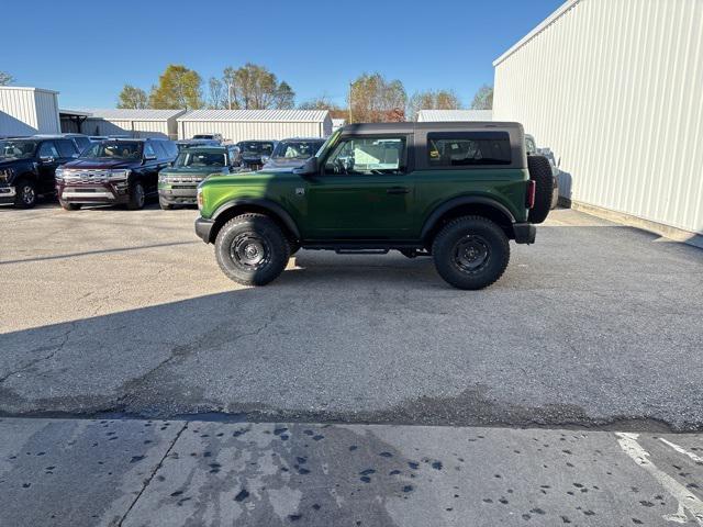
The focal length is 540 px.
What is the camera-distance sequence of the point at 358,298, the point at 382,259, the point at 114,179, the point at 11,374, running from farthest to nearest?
the point at 114,179 → the point at 382,259 → the point at 358,298 → the point at 11,374

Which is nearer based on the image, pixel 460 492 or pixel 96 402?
pixel 460 492

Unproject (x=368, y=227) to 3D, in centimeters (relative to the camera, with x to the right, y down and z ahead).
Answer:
(21, -44, 659)

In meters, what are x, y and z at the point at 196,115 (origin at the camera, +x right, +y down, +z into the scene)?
(-12.92, -12.28, 44.88)

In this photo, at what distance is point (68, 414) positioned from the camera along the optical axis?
12.1 ft

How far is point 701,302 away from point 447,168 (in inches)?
129

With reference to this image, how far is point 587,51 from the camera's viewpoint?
14031 mm

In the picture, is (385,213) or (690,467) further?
(385,213)

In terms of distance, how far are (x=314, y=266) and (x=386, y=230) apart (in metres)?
1.84

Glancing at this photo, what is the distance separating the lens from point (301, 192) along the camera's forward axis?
6.55 meters

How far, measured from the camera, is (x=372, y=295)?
21.2 feet

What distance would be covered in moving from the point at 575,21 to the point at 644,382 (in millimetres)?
13573

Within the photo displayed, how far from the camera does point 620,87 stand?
12375 millimetres

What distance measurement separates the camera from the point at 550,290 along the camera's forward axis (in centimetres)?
668

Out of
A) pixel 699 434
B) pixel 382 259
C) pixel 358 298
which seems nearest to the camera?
pixel 699 434

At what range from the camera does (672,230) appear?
10.2m

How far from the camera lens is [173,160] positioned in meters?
15.9

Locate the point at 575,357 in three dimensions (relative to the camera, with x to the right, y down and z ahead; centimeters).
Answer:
(191, 80, 461)

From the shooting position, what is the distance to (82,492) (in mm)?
2826

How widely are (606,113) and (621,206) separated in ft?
7.97

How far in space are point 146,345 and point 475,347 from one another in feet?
9.68

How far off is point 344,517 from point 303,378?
1625mm

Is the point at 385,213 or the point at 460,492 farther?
the point at 385,213
